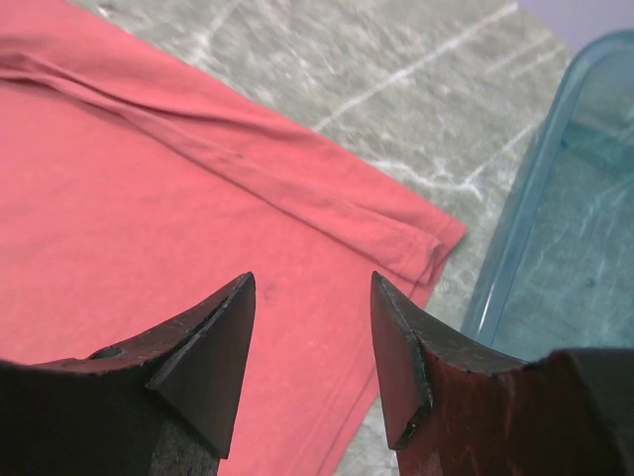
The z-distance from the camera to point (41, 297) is 11.4 inches.
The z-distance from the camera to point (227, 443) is 4.3 inches.
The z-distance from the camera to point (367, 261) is 12.8 inches.
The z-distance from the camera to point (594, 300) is 13.6 inches.
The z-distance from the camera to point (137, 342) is 3.3 inches.
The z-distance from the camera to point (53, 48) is 12.5 inches.
